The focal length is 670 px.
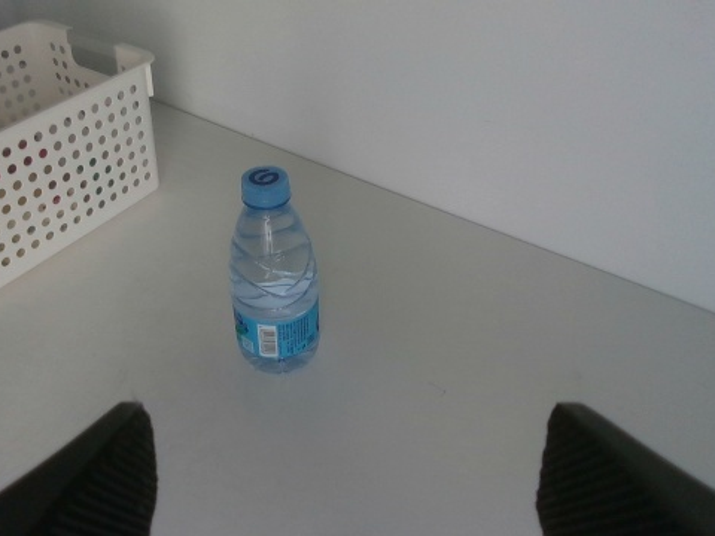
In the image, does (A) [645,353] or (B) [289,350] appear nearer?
(B) [289,350]

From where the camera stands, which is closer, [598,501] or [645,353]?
[598,501]

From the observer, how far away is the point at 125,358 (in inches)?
20.73

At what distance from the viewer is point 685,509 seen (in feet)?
0.273

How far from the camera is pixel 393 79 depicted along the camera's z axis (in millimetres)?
642

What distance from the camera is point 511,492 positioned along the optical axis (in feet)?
1.500

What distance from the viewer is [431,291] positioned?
24.03 inches

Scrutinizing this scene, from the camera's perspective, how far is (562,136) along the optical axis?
23.00 inches

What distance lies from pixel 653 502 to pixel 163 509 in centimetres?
39.9

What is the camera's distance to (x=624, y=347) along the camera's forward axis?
22.37 inches

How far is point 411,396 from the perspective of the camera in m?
0.515

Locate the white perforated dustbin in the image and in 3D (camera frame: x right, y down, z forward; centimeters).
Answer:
(2,157), at (-28.4, -8.9, 52.1)

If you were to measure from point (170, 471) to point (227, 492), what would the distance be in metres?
0.043

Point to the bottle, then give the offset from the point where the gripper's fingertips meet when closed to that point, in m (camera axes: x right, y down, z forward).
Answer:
(274, 274), offset (-0.054, -0.028, 0.338)

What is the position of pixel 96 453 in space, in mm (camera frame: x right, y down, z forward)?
(-37, 26, 92)

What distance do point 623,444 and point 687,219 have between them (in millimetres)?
524

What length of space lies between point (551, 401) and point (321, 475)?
18.6 cm

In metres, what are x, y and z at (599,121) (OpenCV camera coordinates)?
(0.193, -0.117, 0.559)

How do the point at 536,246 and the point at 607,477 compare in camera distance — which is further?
the point at 536,246
